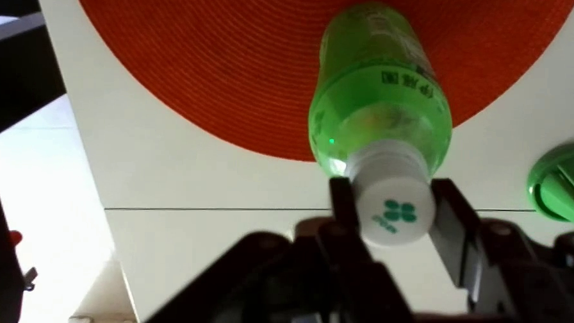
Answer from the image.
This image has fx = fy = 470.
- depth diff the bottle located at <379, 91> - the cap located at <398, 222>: 0.04 m
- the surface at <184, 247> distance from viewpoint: 0.46 m
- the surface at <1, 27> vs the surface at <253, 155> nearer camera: The surface at <253, 155>
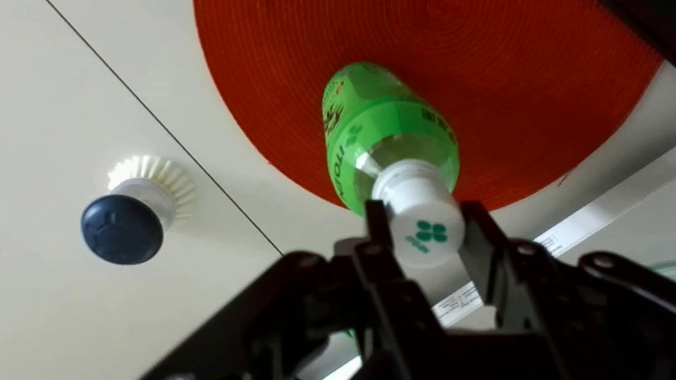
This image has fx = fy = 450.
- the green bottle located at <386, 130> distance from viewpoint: 0.21 m
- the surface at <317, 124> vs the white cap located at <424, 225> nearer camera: The white cap located at <424, 225>
